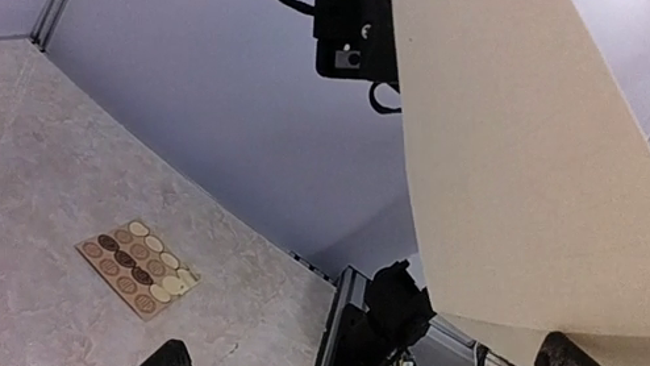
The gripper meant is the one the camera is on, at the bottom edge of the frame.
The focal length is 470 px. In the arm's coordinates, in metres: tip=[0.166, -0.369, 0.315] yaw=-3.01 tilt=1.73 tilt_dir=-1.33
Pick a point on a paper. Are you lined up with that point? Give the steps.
Paper: pixel (550, 225)
Spot straight below the gripper: (363, 363)
Gap right in the picture ~ 0.015 m
Gap up in the picture ~ 0.005 m
Picture right, in the arm's axes = (cos(yaw), sin(yaw)) = (cos(-3.01), sin(-3.01)) = (-0.991, -0.131)
Picture up, in the arm's axes = (-sin(yaw), cos(yaw)) = (0.131, -0.991)
Move = gap right * picture right + gap up * picture up = 0.015 * (-0.991, -0.131) + 0.005 * (0.131, -0.991) = (-0.014, -0.007) m
Goal = tip + move = (0.166, -0.369) + (-0.014, -0.007) = (0.152, -0.376) m
Length of the move = sqrt((-0.014)**2 + (-0.007)**2) = 0.016 m
Lined up (within 0.02 m)? 0.016 < 0.02, so yes
